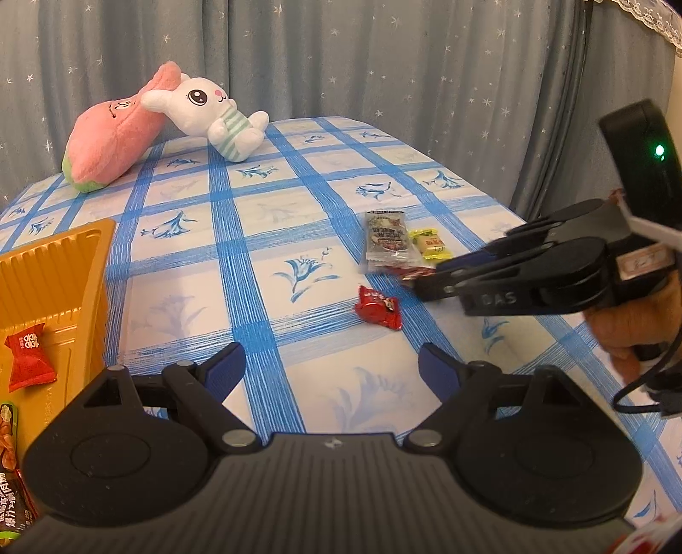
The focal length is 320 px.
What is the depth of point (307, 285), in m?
0.258
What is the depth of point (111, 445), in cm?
4.8
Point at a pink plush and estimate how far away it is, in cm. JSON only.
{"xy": [111, 147], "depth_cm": 34.8}
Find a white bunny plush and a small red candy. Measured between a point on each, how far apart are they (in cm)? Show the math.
White bunny plush: pixel (213, 113), depth ≈ 38.7 cm
Small red candy: pixel (378, 308), depth ≈ 22.6 cm
Gap across the image ≈ 31.8 cm
Depth gap = 38.7 − 22.6 = 16.1 cm
Straight-line distance = √(gap across the image² + depth gap²) = √(31.8² + 16.1²) = 35.6 cm
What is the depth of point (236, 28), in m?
0.515
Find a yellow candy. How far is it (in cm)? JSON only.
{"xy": [429, 244], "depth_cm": 29.0}
